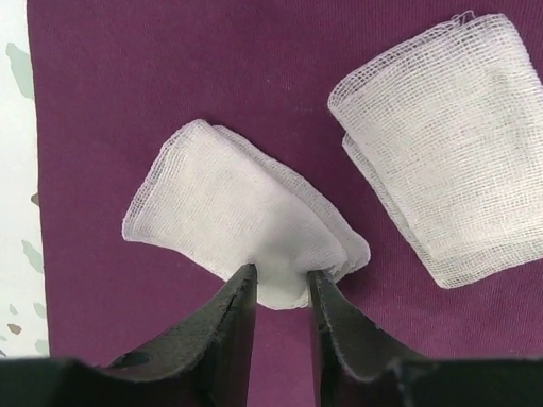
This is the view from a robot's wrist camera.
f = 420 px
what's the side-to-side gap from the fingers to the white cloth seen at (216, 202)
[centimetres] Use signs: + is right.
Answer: -2
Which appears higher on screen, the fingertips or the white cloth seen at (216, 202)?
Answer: the white cloth seen at (216, 202)
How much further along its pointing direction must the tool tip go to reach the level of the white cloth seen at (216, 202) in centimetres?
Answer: 1
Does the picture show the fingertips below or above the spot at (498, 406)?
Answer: above
